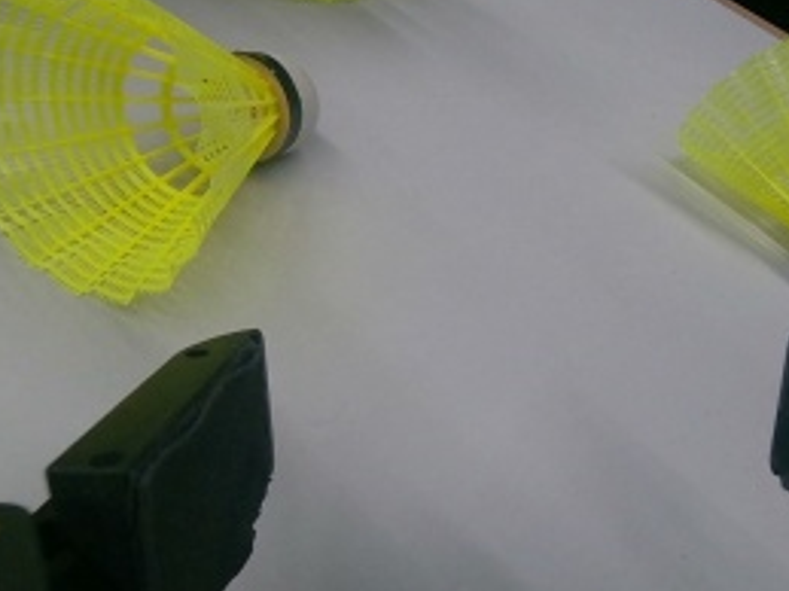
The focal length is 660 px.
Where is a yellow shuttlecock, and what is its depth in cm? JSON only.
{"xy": [117, 120], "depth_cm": 15.2}
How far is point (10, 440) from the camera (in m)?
0.12
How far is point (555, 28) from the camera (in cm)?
30.6
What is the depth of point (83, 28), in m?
0.14
